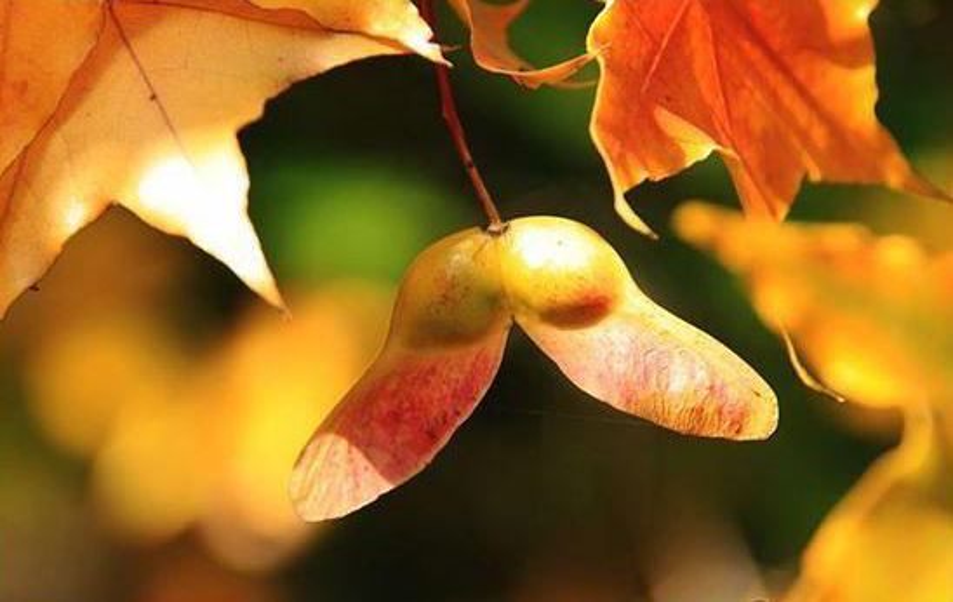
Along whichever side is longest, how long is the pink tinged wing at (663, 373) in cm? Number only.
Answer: 2.7
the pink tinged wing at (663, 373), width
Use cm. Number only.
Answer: 1.0
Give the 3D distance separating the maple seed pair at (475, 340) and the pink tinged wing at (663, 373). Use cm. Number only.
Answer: 1.9
